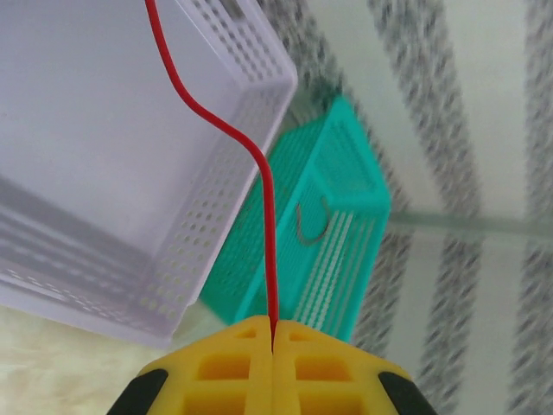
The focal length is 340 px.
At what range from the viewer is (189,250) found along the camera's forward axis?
13.65 inches

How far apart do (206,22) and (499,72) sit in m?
0.33

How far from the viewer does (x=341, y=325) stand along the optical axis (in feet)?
1.73

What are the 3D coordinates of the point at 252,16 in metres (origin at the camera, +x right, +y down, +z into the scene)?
(-0.019, -0.203, 0.355)

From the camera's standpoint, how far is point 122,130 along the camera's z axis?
33.1 cm

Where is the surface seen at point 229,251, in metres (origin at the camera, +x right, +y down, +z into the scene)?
(-0.052, 0.051, 0.427)

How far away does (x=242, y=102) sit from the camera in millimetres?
437

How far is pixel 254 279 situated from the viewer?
13.46 inches

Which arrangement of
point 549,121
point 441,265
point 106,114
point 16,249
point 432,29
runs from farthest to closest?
point 441,265
point 549,121
point 432,29
point 106,114
point 16,249

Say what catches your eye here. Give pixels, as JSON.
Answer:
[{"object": "red cable", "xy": [269, 217]}]

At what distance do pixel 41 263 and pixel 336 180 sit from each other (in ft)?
1.48

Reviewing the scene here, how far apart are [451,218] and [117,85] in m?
0.64

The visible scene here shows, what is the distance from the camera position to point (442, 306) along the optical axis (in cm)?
64.0

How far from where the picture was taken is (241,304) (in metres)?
0.33

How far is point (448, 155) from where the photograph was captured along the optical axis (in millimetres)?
531

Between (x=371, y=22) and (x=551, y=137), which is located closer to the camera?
(x=371, y=22)

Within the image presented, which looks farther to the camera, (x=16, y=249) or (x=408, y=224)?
(x=408, y=224)

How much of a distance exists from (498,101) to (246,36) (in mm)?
312
